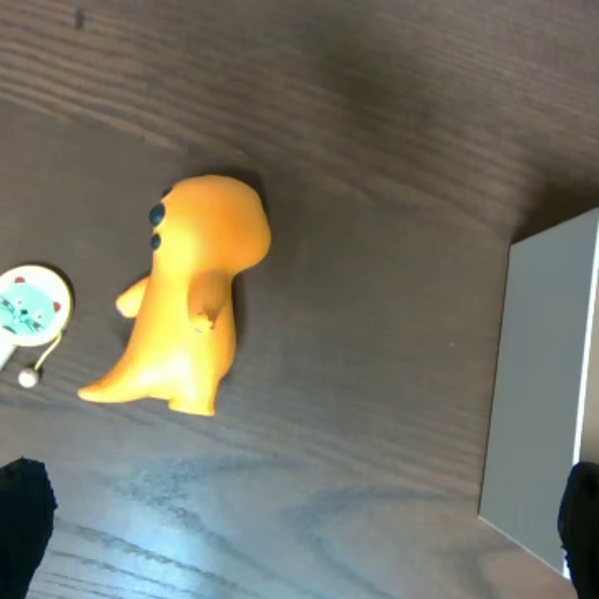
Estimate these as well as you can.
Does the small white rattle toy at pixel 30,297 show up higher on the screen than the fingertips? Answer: yes
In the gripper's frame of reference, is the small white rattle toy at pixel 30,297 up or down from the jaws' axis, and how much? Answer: 7.4 centimetres down
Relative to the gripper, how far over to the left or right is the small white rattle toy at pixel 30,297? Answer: 16.8 centimetres to the left
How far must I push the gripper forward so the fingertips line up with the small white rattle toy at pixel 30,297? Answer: about 23.1 centimetres
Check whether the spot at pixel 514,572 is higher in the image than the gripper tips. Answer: no
